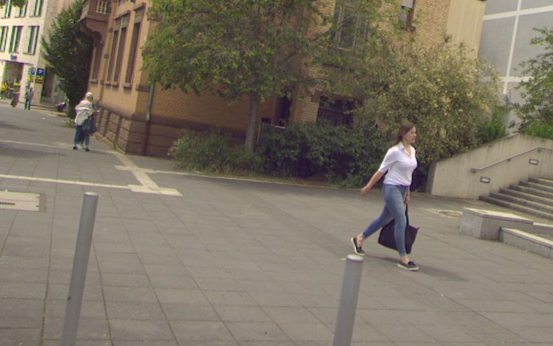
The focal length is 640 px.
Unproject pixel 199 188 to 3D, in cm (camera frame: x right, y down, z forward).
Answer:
(-156, 30, 1323)

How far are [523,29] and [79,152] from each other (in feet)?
73.8

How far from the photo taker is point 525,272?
332 inches

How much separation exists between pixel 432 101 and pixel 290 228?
9.19 meters

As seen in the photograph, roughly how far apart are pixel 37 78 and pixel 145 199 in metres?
51.2

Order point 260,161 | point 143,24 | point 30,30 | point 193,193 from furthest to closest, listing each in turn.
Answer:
point 30,30 → point 143,24 → point 260,161 → point 193,193

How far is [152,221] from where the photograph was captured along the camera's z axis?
8.79 metres

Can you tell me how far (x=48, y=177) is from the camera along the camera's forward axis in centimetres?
1204

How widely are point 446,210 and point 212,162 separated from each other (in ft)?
20.0

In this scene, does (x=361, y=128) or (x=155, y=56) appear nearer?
(x=155, y=56)

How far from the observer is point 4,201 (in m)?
8.95

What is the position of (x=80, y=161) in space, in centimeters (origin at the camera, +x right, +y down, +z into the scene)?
(-473, -28, 1591)

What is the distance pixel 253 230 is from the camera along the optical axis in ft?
29.7

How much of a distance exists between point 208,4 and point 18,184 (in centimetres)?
842

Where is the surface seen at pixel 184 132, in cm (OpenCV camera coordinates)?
(-261, -112, 1842)

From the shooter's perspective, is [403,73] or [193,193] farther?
[403,73]

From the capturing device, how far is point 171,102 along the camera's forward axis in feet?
67.2

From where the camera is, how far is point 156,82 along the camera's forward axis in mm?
17179

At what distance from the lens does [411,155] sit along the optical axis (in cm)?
773

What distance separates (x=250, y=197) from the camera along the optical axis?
1308cm

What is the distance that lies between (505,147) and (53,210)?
547 inches

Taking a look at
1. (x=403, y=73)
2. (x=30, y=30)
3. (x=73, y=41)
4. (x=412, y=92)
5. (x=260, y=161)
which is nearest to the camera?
(x=260, y=161)

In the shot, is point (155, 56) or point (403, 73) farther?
point (403, 73)
